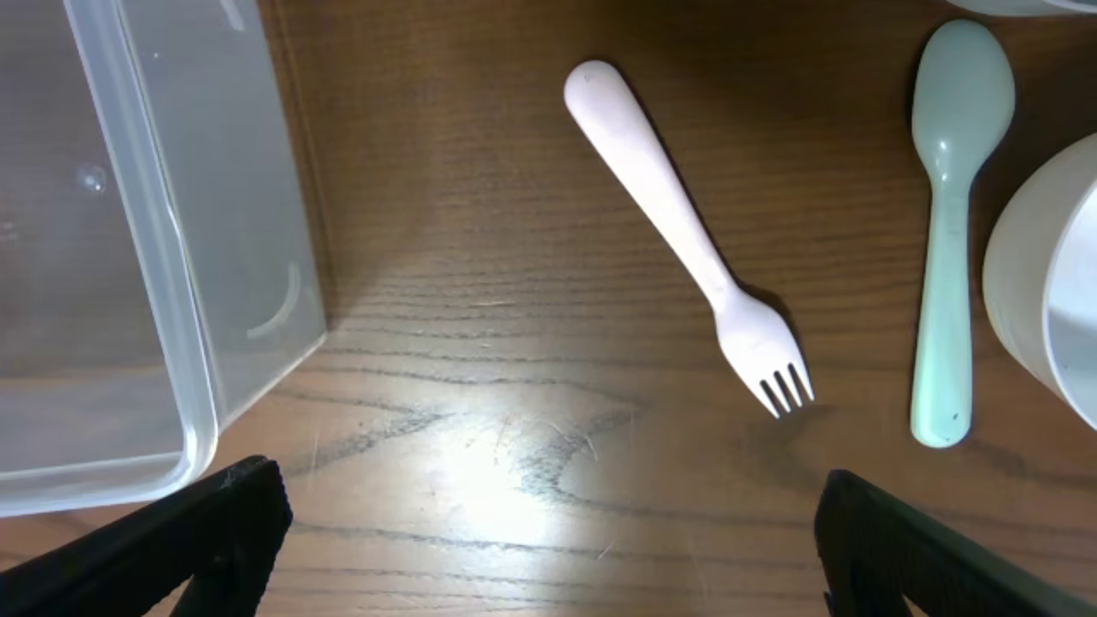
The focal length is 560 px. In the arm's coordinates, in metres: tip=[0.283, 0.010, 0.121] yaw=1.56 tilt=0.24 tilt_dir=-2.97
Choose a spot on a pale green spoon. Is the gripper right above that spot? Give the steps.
Pale green spoon: pixel (965, 95)
Going straight down, the gripper lands at: (559, 328)
Offset right in the image ≈ 0.140 m
Offset up in the image ≈ 0.089 m
Image right, in the arm's axes = (cos(yaw), sin(yaw)) = (cos(1.56), sin(1.56)) = (0.011, 1.000)
Image up, in the arm's axes = (-sin(yaw), cos(yaw)) = (-1.000, 0.011)
Move = offset right * image right + offset up * image up = 0.140 * (0.011, 1.000) + 0.089 * (-1.000, 0.011) = (-0.087, 0.141) m
Goal = tip + move = (0.283, 0.010) + (-0.087, 0.141) = (0.196, 0.151) m
Distance to move = sqrt((-0.087)^2 + 0.141^2) = 0.166 m
Lined up (within 0.02 m)? 0.166 >= 0.02, so no
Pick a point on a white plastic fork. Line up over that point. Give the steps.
White plastic fork: pixel (760, 345)
Going straight down, the gripper lands at: (559, 328)
Offset right in the image ≈ 0.078 m
Offset up in the image ≈ -0.003 m
Image right, in the arm's axes = (cos(yaw), sin(yaw)) = (cos(1.56), sin(1.56)) = (0.011, 1.000)
Image up, in the arm's axes = (-sin(yaw), cos(yaw)) = (-1.000, 0.011)
Move = offset right * image right + offset up * image up = 0.078 * (0.011, 1.000) + (-0.003) * (-1.000, 0.011) = (0.004, 0.078) m
Goal = tip + move = (0.283, 0.010) + (0.004, 0.078) = (0.287, 0.088) m
Distance to move = sqrt(0.004^2 + 0.078^2) = 0.078 m
Already lined up (within 0.02 m)? 0.078 >= 0.02, so no
